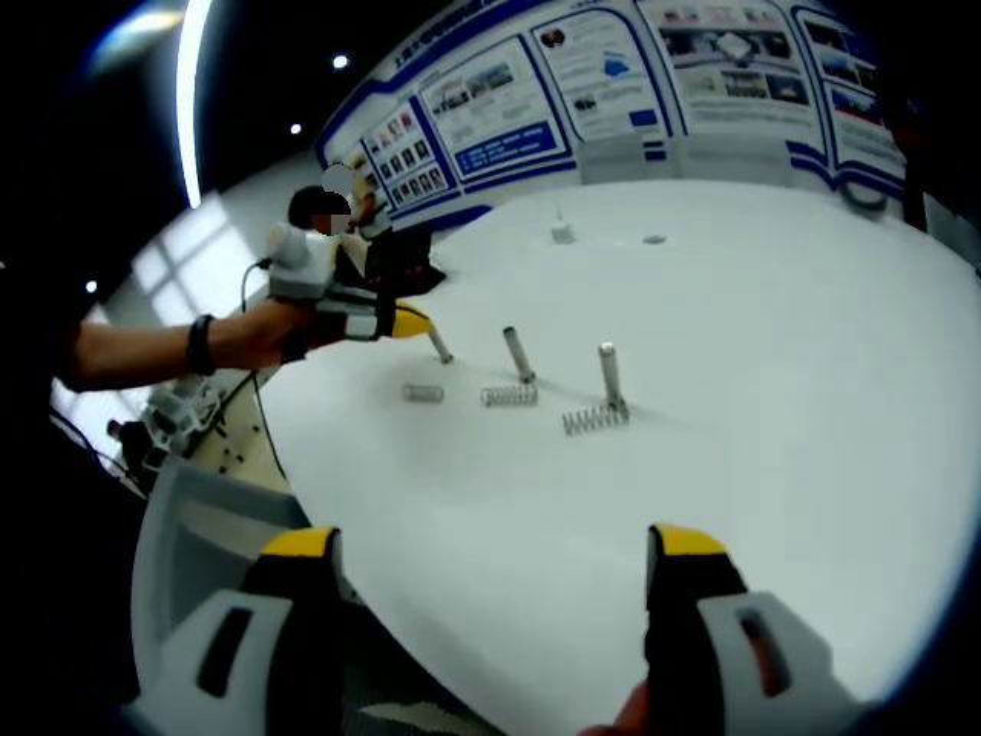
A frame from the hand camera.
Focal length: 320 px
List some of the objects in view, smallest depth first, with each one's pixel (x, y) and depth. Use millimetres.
1. metal rod: [607, 353]; 211 mm
2. metal spring: [595, 417]; 237 mm
3. metal spring: [518, 394]; 289 mm
4. metal rod: [526, 374]; 300 mm
5. metal spring: [411, 393]; 349 mm
6. small white device: [561, 232]; 522 mm

